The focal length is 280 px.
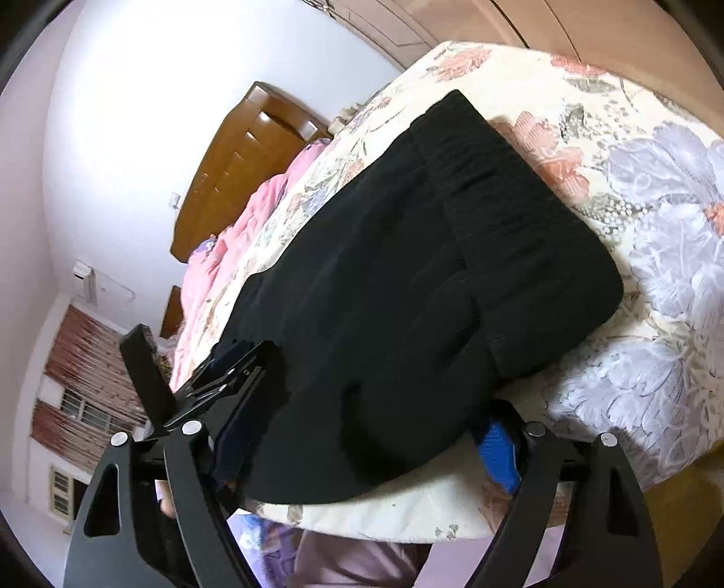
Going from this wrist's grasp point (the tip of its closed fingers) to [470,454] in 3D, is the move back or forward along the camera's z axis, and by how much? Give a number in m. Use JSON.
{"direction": "back", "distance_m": 0.028}

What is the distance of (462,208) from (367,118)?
14.70 inches

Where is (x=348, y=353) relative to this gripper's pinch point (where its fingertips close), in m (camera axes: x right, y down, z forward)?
(-0.010, -0.006, 0.032)

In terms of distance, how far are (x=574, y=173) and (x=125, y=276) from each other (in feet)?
12.656

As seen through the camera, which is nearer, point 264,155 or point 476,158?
point 476,158

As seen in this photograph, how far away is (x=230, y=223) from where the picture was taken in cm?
189.7

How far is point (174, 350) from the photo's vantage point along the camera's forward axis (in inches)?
121.90

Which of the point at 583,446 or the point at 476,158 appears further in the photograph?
the point at 476,158

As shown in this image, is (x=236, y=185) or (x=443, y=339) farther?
(x=236, y=185)

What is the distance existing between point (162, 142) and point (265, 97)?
0.943 meters

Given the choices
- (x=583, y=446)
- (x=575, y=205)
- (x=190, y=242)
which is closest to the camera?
(x=583, y=446)

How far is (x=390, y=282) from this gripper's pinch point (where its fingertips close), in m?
0.056

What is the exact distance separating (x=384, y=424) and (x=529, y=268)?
9.3 centimetres

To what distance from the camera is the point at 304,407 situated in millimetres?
175

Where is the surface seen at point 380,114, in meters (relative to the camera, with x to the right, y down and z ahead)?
(0.025, -0.275, 0.347)

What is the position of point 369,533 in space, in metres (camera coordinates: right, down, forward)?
(0.003, 0.130, 0.116)

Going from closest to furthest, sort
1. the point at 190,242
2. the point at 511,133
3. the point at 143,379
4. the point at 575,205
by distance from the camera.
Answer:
the point at 575,205, the point at 511,133, the point at 143,379, the point at 190,242

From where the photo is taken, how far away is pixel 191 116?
4.440 feet

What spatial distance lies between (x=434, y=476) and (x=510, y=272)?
0.314 feet

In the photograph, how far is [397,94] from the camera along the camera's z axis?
33.6cm

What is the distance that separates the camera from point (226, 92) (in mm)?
1275

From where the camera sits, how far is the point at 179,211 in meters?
1.920

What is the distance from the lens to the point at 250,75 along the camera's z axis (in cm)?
121.8

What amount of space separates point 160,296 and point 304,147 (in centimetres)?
269.2

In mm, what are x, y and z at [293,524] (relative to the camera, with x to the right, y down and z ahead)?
(-56, 178, 164)

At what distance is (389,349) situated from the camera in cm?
13.9

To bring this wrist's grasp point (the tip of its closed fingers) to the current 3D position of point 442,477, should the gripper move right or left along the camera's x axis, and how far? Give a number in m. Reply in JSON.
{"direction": "right", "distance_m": 0.035}
